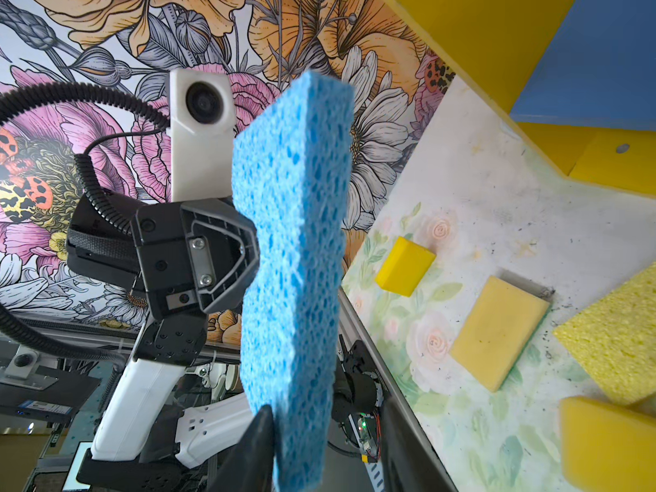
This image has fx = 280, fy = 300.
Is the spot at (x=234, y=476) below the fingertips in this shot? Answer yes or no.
Yes.
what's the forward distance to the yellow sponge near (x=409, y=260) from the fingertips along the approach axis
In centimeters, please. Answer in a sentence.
The along-axis distance from the fingertips to the yellow sponge near (x=409, y=260) works out to 33.8 cm.
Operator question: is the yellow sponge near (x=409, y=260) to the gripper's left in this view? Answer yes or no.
no
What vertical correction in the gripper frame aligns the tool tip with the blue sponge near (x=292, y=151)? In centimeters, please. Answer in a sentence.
The gripper's vertical error to the blue sponge near (x=292, y=151), expressed in its own frame, is 7.8 cm up.
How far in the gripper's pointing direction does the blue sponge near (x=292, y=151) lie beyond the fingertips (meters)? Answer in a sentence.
The axial distance from the jaws to the blue sponge near (x=292, y=151) is 0.022 m.
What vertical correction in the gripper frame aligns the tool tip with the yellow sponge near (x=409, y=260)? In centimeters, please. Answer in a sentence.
The up/down move of the end effector in its own frame that lines it up with the yellow sponge near (x=409, y=260) is 11.5 cm down.
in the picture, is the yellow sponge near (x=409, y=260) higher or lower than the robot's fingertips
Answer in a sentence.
In the picture, the yellow sponge near (x=409, y=260) appears higher than the robot's fingertips.
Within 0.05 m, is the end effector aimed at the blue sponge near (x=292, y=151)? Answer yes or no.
no
